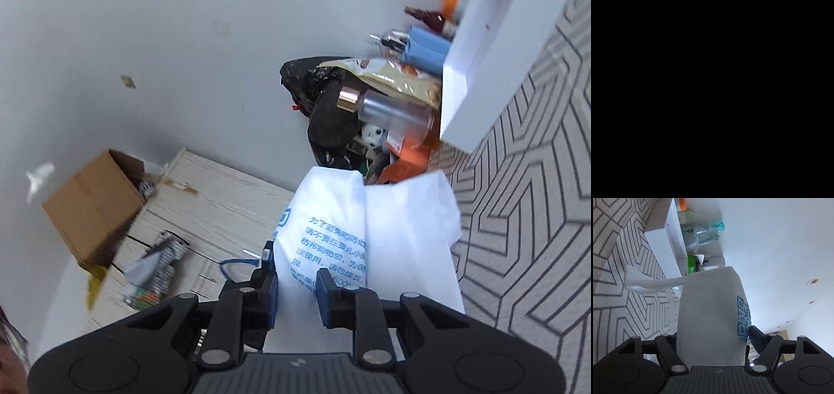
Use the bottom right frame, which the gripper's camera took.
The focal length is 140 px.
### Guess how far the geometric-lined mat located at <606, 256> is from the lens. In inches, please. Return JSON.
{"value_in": 4.4}

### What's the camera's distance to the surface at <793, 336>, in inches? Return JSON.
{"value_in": 102.5}

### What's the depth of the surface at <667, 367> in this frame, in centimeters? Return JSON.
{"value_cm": 6.2}

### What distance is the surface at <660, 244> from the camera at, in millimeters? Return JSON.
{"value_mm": 244}

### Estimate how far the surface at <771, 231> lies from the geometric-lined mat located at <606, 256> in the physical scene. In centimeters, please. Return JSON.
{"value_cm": 73.9}

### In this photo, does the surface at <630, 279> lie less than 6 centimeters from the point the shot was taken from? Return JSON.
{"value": false}

